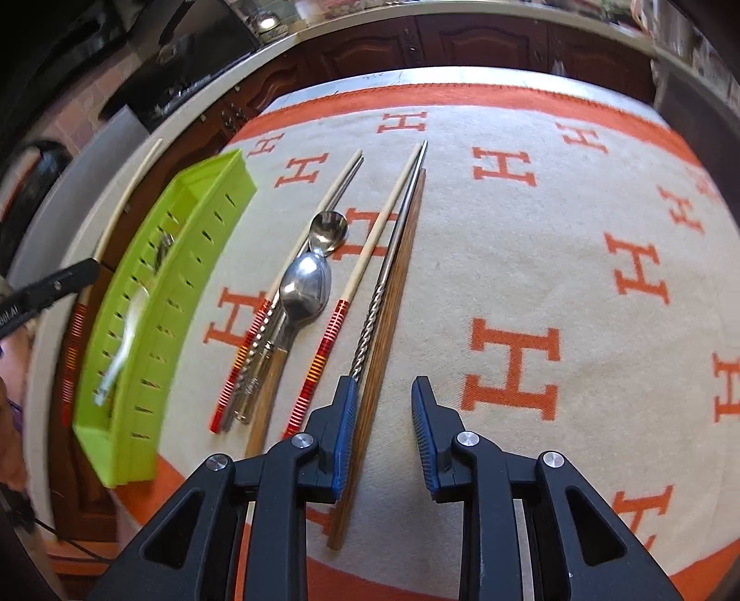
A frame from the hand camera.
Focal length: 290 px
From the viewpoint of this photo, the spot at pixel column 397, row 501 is 4 inches away.
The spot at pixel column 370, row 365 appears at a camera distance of 5 inches.
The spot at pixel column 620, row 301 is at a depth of 5 inches.
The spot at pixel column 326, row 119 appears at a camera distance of 11 inches.
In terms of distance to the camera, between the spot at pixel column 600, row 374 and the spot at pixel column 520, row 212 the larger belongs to the spot at pixel column 520, row 212.
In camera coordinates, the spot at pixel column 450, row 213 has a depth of 7 inches.
